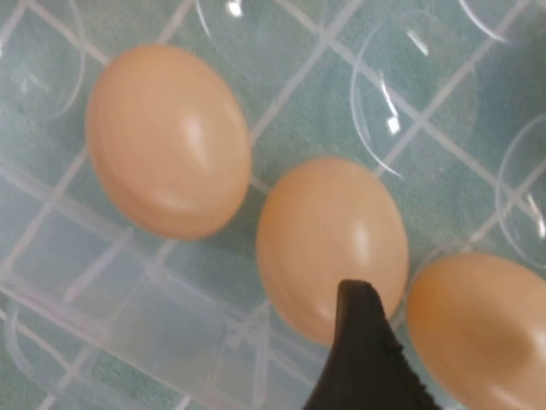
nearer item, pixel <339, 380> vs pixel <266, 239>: pixel <339, 380>
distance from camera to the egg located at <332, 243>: 0.133 metres
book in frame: no
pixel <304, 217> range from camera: 0.135 metres
